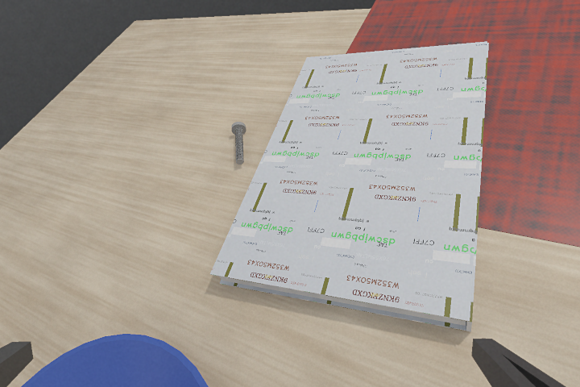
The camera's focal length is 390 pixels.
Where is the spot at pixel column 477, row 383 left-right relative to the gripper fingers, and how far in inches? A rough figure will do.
right by 3
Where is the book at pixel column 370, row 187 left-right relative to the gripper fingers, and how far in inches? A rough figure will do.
right by 2
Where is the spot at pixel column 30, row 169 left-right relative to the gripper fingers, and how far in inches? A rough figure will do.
left by 10
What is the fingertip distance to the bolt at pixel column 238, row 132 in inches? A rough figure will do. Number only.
9
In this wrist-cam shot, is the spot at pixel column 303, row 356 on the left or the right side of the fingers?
right
